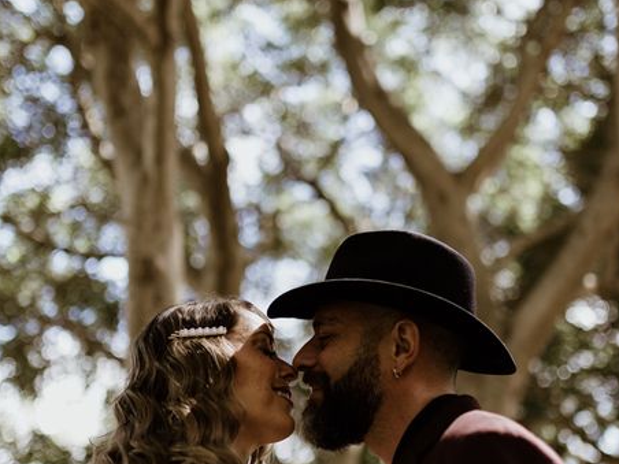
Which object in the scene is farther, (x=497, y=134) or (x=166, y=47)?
(x=497, y=134)

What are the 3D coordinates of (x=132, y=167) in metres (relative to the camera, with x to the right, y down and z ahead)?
(-1.25, -0.45, 8.60)

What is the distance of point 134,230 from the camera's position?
26.9 feet

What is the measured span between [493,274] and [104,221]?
5.28 m

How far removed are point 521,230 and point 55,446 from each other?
641 cm

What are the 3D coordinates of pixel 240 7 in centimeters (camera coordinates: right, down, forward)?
(-86, -279, 1522)

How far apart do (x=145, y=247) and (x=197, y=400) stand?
15.8 ft

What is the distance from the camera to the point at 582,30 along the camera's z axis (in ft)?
47.1

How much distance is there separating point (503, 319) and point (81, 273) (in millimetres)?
5775

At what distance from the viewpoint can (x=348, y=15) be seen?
12.0 m

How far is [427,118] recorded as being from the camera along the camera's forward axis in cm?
1714

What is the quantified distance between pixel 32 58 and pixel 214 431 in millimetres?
9324

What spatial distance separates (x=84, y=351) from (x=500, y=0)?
6624 millimetres

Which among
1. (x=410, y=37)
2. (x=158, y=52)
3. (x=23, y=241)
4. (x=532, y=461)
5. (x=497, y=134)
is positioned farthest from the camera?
(x=410, y=37)

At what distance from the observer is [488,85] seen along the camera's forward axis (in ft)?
52.8

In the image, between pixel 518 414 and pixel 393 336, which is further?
pixel 518 414

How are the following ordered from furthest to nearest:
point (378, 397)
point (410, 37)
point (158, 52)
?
point (410, 37)
point (158, 52)
point (378, 397)

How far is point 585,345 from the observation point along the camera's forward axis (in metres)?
14.9

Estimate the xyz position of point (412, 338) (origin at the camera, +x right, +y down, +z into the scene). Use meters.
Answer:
(0.26, 0.27, 3.11)

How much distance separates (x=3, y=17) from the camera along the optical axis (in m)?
10.8

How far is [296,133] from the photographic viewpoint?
52.9 ft

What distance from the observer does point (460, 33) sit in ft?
51.6

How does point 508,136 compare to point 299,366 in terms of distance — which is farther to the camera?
point 508,136
